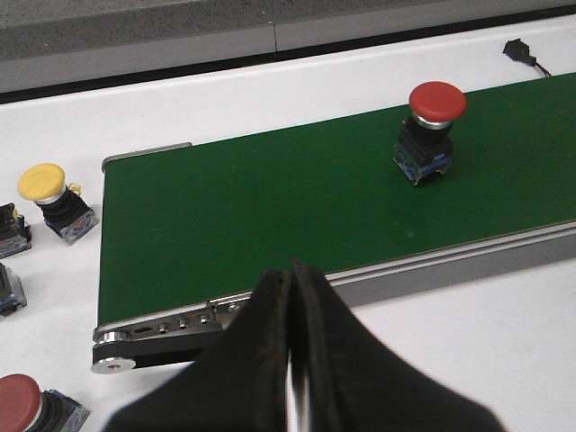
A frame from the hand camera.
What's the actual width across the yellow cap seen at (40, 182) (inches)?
About 1.4 inches.
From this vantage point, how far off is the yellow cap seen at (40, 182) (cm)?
Looks like 36.8 centimeters.
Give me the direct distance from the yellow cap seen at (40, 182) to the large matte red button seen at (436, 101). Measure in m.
Somewhere around 0.317 meters.
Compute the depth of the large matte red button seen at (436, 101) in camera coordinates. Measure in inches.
Estimated at 11.8 inches.
